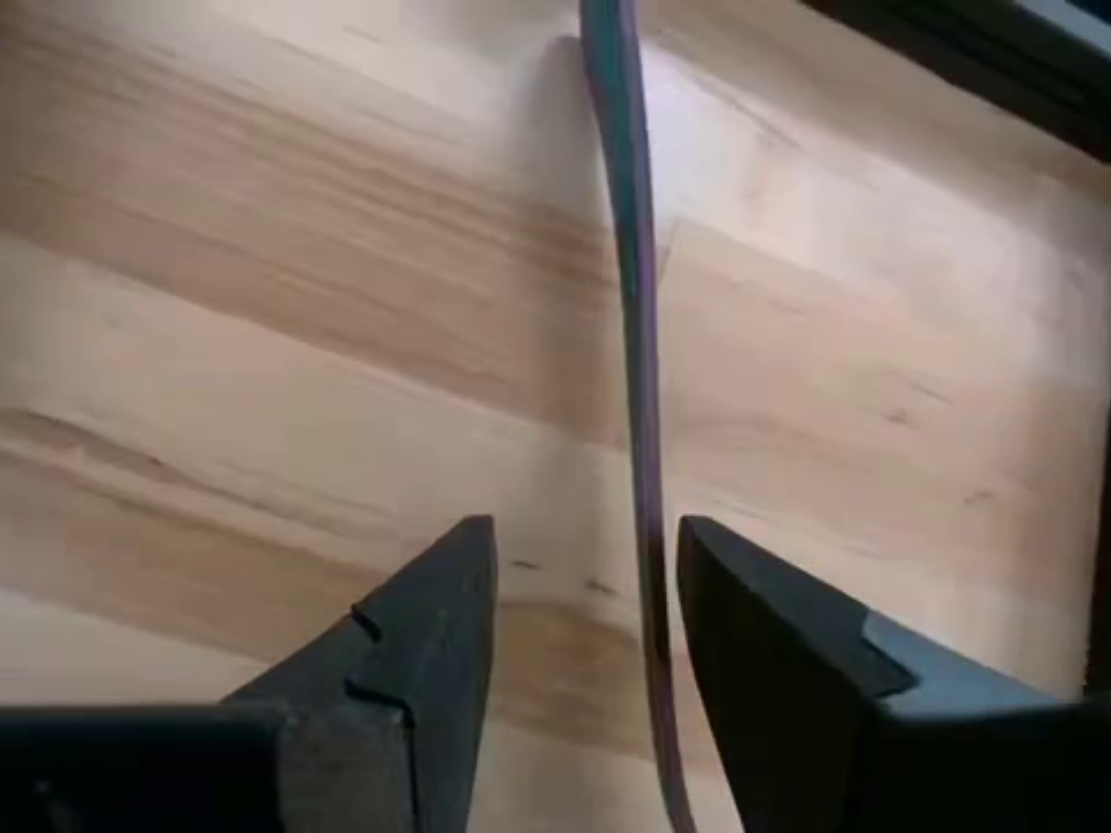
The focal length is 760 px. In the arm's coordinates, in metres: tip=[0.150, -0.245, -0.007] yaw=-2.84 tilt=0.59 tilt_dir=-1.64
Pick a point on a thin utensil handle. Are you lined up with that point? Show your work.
Thin utensil handle: at (637, 345)
Spot straight below the gripper: (578, 544)
Error right in the picture ≈ 0.010 m
Error up in the picture ≈ 0.032 m
Picture right, in the arm's axes = (cos(yaw), sin(yaw)) = (cos(-2.84), sin(-2.84)) = (-0.955, -0.297)
Picture up, in the arm's axes = (-sin(yaw), cos(yaw)) = (0.297, -0.955)
Move = error right · picture right + error up · picture up = 0.010 · (-0.955, -0.297) + 0.032 · (0.297, -0.955) = (0.000, -0.034) m
Goal = tip + move = (0.150, -0.245) + (0.000, -0.034) = (0.150, -0.279) m
Length of the move = √(0.000² + (-0.034)²) = 0.034 m
Lined up (within 0.02 m)? 0.034 ≥ 0.02, so no
